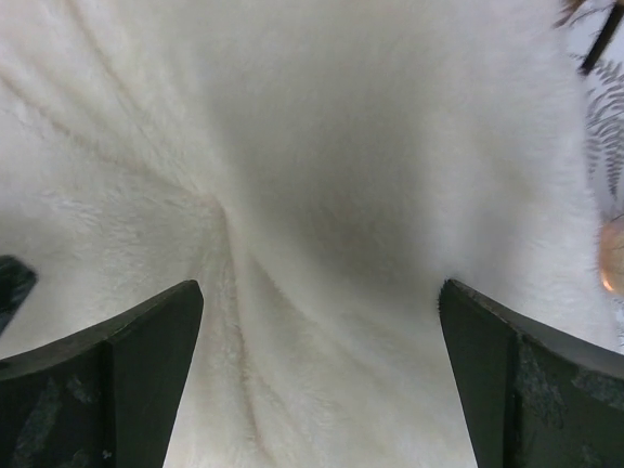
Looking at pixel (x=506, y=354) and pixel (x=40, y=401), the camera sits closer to pixel (x=40, y=401).
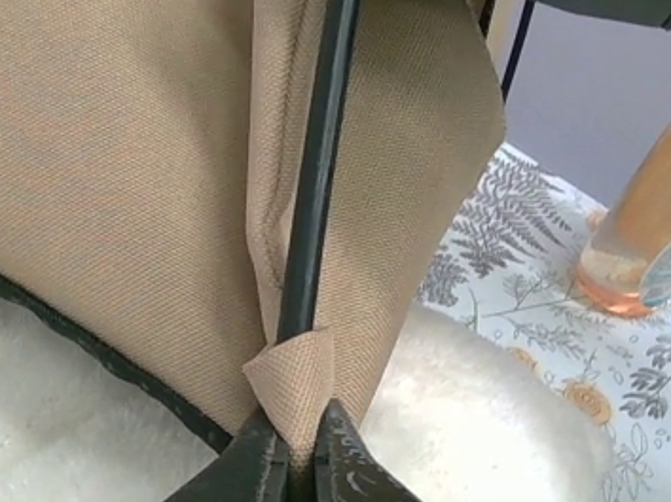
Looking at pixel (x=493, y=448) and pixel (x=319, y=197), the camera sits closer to pixel (x=319, y=197).
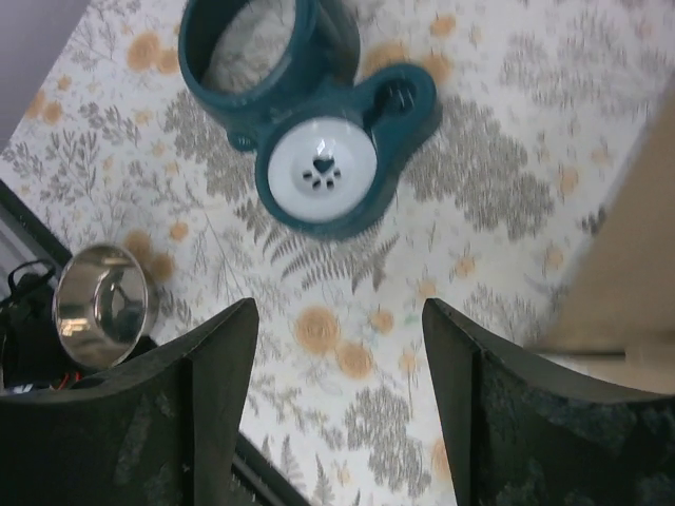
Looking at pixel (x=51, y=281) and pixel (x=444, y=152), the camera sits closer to pixel (x=444, y=152).
